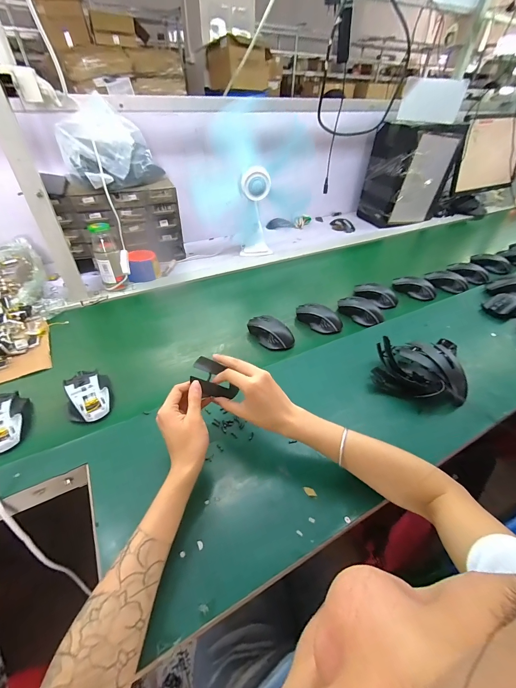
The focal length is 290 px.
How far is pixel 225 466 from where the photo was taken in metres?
0.437

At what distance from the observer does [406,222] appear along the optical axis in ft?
4.434

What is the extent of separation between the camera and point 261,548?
36.0cm

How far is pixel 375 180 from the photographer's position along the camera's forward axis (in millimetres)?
1232

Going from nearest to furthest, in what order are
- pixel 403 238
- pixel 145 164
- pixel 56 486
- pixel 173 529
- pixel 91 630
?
1. pixel 91 630
2. pixel 173 529
3. pixel 56 486
4. pixel 145 164
5. pixel 403 238

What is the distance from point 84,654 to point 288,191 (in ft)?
4.083

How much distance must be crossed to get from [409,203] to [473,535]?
1366 millimetres

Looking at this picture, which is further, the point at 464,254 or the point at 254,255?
the point at 464,254

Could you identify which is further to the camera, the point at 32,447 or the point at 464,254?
the point at 464,254

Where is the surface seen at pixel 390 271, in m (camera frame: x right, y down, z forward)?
(0.658, -0.359, 1.435)

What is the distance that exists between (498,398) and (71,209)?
1.025 metres

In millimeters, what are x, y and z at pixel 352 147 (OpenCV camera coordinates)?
(417, -862, 1268)

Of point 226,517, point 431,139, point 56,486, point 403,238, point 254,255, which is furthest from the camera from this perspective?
point 403,238

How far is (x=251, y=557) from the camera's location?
1.160ft

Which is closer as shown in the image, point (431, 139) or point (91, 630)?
point (91, 630)

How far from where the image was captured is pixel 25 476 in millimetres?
419

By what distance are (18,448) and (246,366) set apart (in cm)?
38.8

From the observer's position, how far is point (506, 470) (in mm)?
1234

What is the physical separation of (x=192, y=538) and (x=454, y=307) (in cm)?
78.5

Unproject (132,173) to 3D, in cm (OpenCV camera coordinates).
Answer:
(-32.1, -43.3, 73.6)

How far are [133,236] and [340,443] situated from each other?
0.791 meters

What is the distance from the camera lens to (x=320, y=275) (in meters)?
1.351

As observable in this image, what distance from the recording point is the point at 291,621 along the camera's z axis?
46.6 cm
